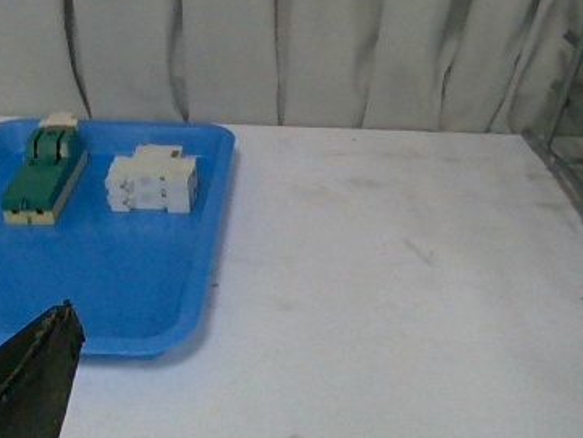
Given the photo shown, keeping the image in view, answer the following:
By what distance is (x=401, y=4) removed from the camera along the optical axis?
636 mm

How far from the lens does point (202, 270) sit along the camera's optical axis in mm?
483

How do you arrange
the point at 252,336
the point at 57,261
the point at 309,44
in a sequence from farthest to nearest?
the point at 309,44, the point at 57,261, the point at 252,336

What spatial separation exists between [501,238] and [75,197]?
39.3 cm

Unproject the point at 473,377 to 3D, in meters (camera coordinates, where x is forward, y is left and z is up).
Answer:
(0.443, -0.122, -0.106)

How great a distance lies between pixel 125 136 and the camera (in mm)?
684

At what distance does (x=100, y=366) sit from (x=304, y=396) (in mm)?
137

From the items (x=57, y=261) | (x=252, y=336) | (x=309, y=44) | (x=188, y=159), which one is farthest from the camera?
(x=309, y=44)

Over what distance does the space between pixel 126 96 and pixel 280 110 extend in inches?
6.93

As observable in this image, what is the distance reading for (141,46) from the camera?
68.2 centimetres

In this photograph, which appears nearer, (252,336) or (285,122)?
(252,336)

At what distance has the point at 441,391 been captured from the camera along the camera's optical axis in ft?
1.414

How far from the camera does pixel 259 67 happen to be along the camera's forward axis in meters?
0.695

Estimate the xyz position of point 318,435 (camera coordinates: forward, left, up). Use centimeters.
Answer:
(39.9, -1.6, -13.0)

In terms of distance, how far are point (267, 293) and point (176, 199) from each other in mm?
140

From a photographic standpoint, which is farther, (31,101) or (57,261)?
(31,101)

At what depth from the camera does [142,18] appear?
2.172 ft

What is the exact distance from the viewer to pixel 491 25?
653 mm

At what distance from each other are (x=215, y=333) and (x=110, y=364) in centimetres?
7.5

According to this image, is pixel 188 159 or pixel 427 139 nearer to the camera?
pixel 188 159

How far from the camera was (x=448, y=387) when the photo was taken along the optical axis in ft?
1.427

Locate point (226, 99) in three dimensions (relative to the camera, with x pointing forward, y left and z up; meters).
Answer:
(0.721, 0.073, 0.135)

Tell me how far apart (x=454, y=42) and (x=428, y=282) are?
0.289 m
